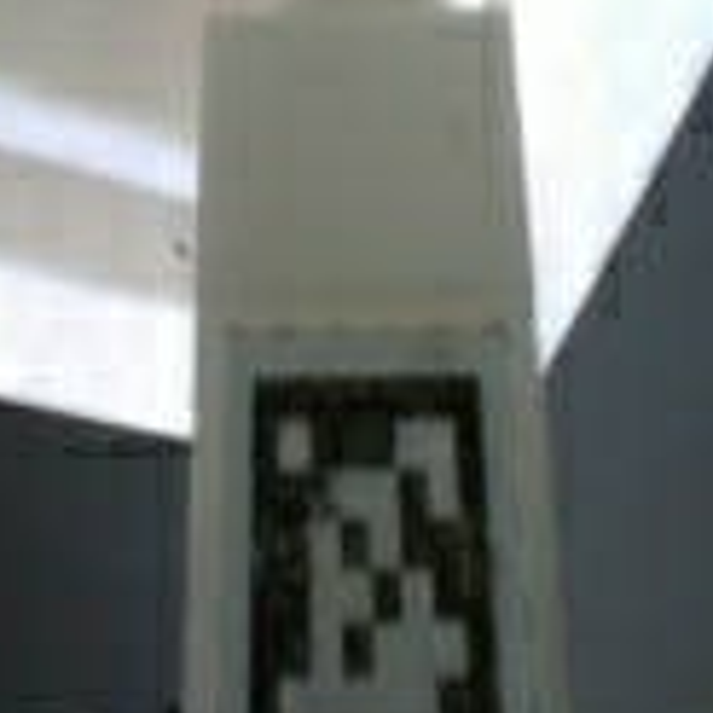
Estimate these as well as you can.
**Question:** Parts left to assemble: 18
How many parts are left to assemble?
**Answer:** There are 18 parts left to assemble.

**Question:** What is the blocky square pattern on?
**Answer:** The blocky pattern is on the front of the pale upright piece.

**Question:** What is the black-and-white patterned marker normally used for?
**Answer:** It is normally used so a camera can identify an object and track its position.

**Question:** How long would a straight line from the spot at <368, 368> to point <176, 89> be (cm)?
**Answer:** 6.0

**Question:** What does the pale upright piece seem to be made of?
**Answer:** Pale plastic, by the look of it.

